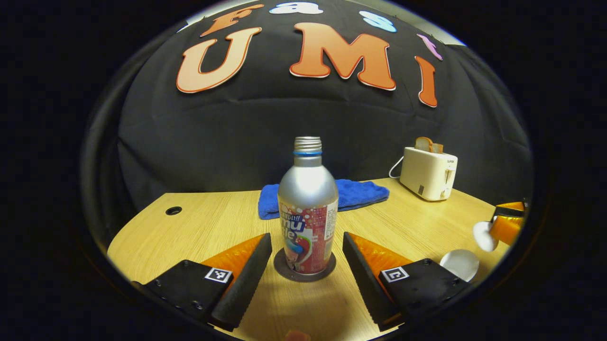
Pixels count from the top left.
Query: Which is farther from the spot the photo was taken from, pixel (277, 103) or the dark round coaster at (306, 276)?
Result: That's pixel (277, 103).
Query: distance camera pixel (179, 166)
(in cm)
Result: Roughly 39.6 centimeters from the viewpoint.
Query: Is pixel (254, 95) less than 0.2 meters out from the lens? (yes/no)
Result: No
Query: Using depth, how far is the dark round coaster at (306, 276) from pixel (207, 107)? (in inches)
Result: They're about 20.5 inches apart.
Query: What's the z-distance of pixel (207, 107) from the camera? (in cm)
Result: It's about 34.9 centimeters away.
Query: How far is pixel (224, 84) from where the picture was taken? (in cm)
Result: It's 33.0 centimeters away.
